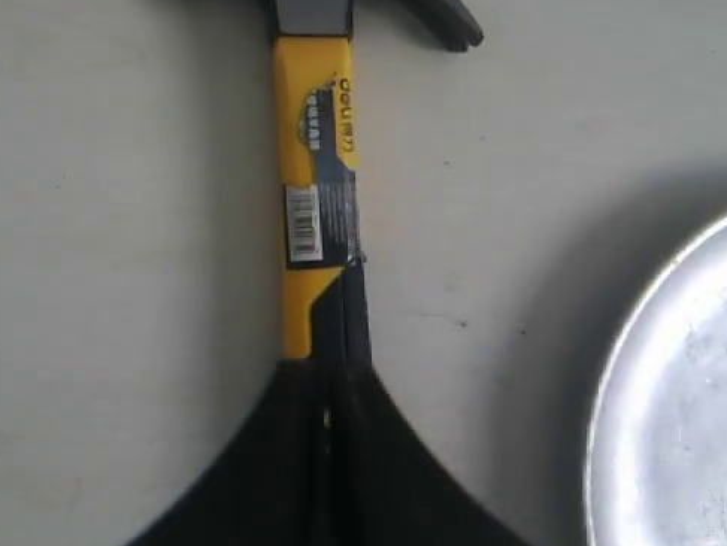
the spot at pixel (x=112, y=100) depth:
9.0 inches.
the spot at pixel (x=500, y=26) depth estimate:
10.1 inches.
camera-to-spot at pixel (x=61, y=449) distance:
9.1 inches.
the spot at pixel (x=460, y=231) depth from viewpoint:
10.1 inches.
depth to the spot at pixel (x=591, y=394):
9.9 inches.
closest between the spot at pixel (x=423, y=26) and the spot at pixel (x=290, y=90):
The spot at pixel (x=290, y=90).
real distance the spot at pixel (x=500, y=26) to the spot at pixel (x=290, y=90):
3.4 inches.
